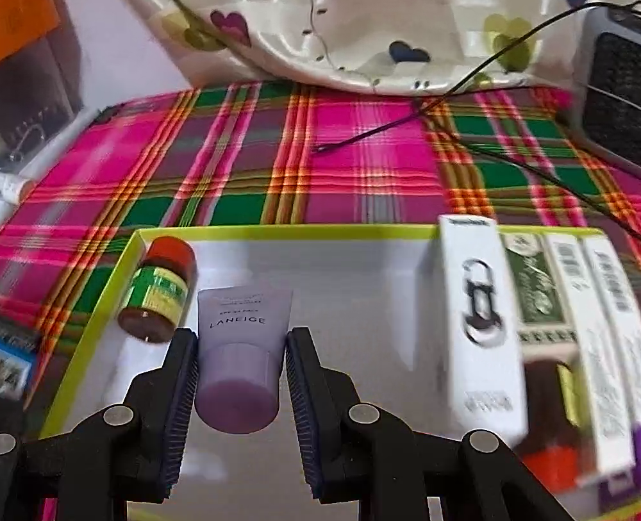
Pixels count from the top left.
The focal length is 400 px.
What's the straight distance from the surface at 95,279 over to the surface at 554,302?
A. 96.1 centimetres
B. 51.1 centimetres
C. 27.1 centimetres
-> C
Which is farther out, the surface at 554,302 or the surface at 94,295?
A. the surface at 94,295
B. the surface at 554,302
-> A
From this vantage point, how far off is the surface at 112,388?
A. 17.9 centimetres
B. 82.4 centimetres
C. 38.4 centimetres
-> A
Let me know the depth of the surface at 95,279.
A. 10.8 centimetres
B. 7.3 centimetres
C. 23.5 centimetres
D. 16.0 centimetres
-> C
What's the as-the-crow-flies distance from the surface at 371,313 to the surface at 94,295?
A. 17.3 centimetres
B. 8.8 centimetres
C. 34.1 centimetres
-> A
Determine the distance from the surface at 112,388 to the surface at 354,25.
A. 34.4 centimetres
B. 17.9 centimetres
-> A
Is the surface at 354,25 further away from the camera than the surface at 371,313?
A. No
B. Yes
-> B
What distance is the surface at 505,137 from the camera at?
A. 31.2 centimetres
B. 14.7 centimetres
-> A
